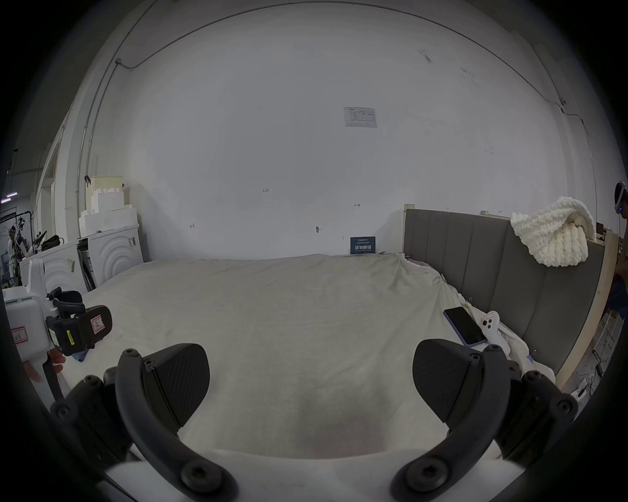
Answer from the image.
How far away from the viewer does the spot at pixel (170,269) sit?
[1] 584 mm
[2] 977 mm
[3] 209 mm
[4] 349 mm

[2]

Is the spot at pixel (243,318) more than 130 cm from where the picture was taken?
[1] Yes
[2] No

[2]

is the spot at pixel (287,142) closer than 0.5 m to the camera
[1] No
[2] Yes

[1]

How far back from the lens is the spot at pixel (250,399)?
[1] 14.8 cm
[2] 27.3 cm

[2]

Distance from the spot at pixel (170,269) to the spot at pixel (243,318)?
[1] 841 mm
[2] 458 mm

[1]

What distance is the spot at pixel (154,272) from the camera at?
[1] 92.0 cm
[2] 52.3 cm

[1]

